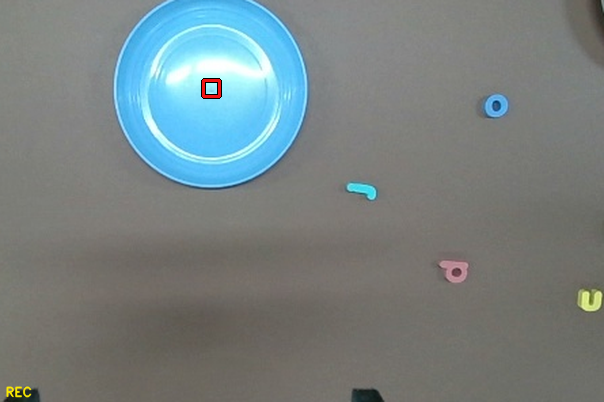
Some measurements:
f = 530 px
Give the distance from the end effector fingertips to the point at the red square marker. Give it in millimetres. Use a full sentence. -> Measured from the fingertips, the point at the red square marker is 431 mm away.
